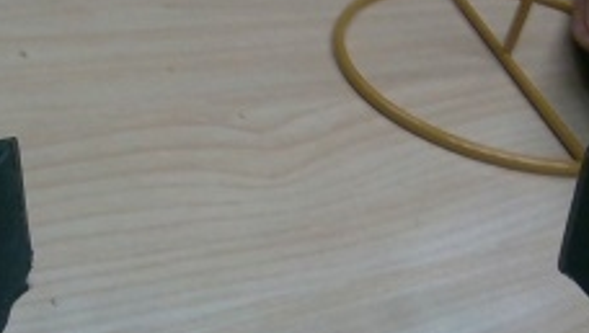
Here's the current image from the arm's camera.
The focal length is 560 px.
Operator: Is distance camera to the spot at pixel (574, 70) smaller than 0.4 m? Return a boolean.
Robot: True
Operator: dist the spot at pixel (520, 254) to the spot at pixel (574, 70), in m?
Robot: 0.129 m.
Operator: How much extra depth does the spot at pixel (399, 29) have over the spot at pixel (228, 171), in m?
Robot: 0.088 m.
